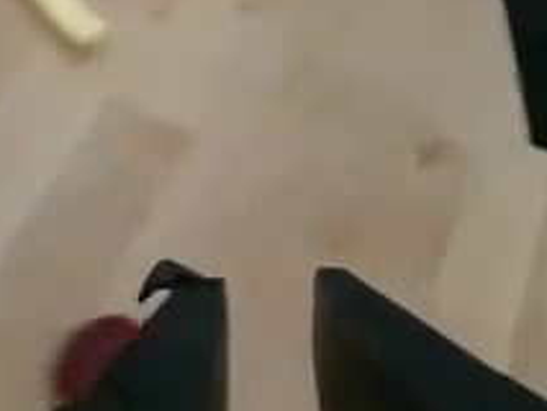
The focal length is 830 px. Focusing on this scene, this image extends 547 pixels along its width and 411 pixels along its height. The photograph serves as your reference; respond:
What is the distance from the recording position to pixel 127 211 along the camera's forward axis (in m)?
0.390

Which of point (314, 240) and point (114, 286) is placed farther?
point (314, 240)

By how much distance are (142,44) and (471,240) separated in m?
0.200

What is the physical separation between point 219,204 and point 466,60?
0.622 feet

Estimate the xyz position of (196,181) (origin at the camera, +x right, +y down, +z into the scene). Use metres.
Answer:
(-0.039, -0.012, 0.409)

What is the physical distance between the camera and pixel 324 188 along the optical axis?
1.415ft

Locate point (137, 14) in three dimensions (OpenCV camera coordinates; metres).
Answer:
(-0.074, -0.104, 0.441)

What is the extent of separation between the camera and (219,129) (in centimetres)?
42.6

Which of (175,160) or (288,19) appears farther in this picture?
(288,19)

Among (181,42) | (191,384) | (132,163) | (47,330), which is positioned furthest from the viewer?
(181,42)

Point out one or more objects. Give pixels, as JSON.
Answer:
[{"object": "dark red ball", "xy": [98, 355]}]

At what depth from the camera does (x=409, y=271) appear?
426 millimetres

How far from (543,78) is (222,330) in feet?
0.597

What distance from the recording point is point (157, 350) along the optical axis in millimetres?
81

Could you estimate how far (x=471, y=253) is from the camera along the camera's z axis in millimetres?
443

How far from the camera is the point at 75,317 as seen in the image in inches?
14.18

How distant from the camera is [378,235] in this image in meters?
0.429

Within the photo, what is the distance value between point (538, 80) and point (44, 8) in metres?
0.266
